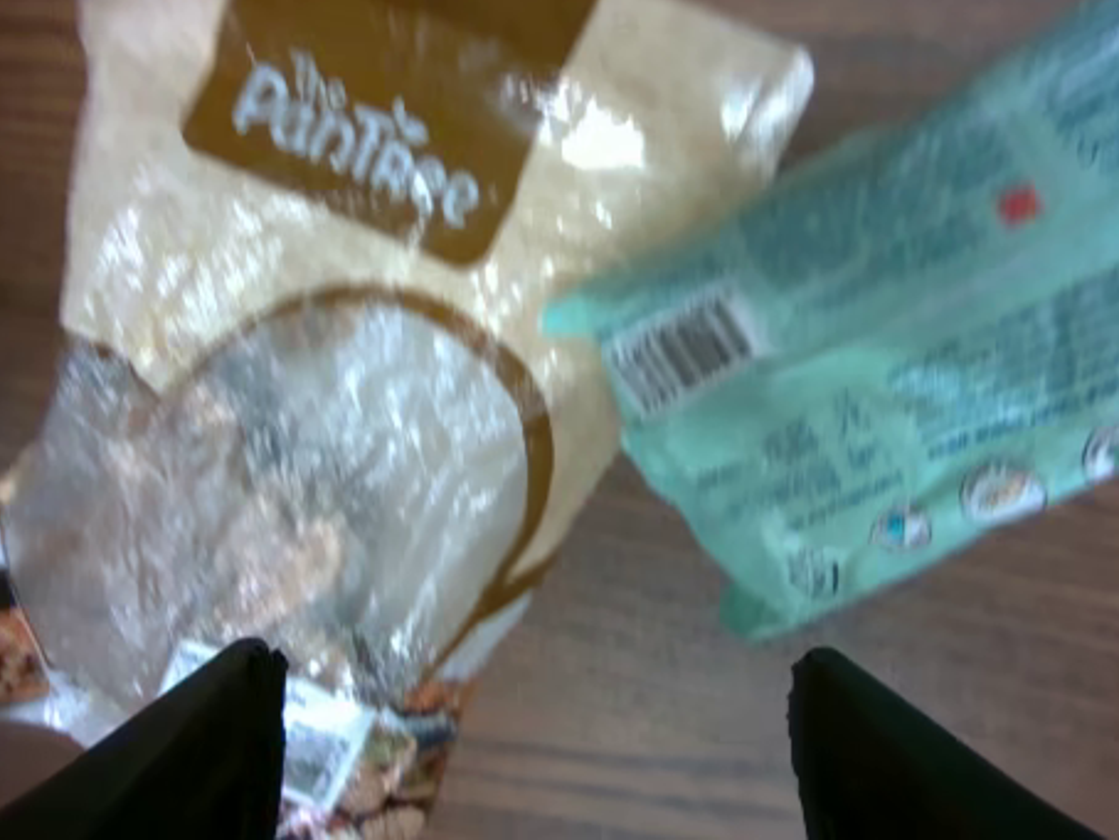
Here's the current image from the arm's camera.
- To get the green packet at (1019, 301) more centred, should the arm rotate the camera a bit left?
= no
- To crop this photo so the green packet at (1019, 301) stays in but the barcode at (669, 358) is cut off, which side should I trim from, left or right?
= left
